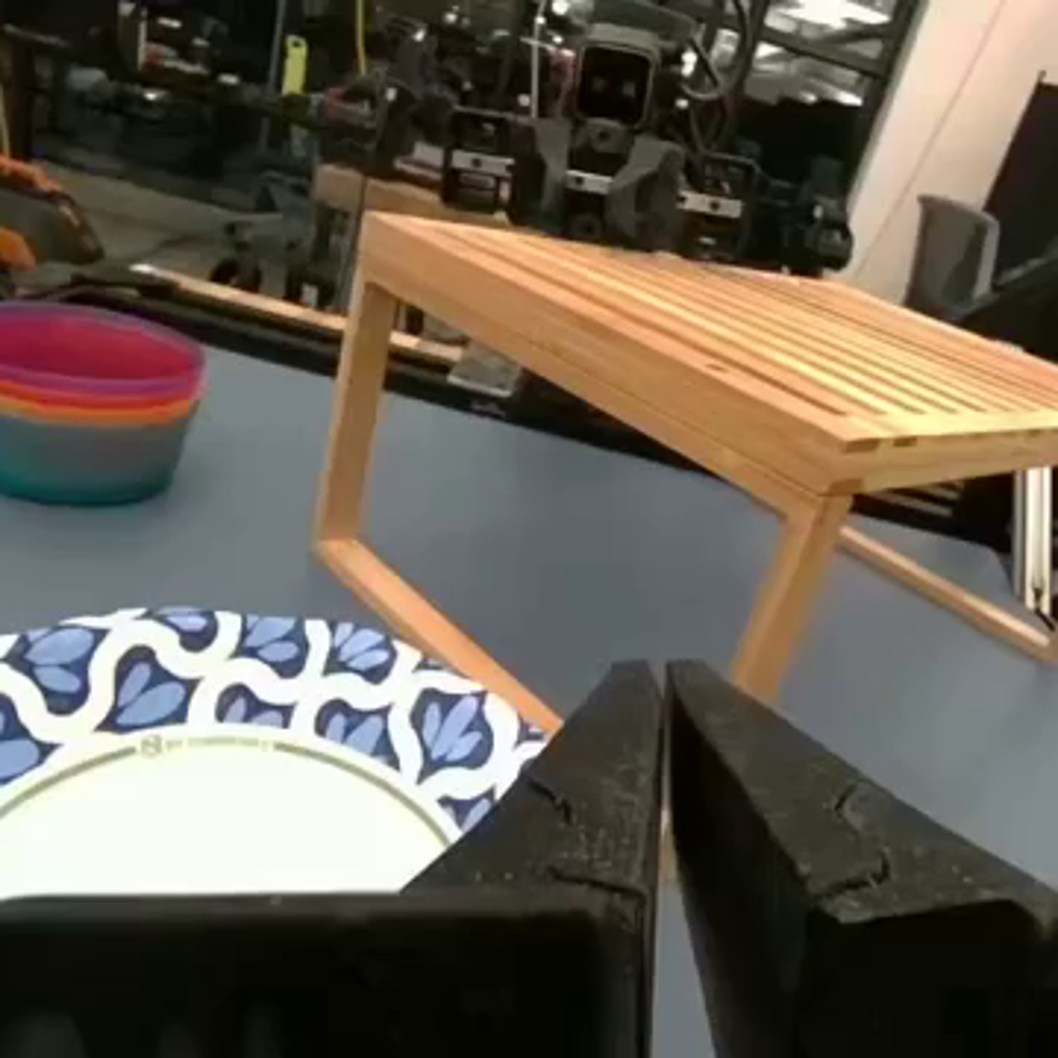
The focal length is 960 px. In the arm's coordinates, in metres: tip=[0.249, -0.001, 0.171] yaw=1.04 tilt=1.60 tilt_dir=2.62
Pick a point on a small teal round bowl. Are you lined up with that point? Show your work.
Small teal round bowl: at (72, 465)
Where the gripper would land, going straight down: below the image
Gap right in the image ≈ -0.224 m
Gap up in the image ≈ 0.340 m
Image right, in the arm's axes = (cos(yaw), sin(yaw)) = (cos(1.04), sin(1.04)) = (0.506, 0.862)
Image up, in the arm's axes = (-sin(yaw), cos(yaw)) = (-0.862, 0.506)
Move = gap right * image right + gap up * image up = -0.224 * (0.506, 0.862) + 0.340 * (-0.862, 0.506) = (-0.406, -0.021) m
New position = tip + move = (0.249, -0.001) + (-0.406, -0.021) = (-0.157, -0.022) m
Distance to move = sqrt((-0.406)^2 + (-0.021)^2) = 0.407 m
Lined up (within 0.02 m)? 0.407 >= 0.02, so no
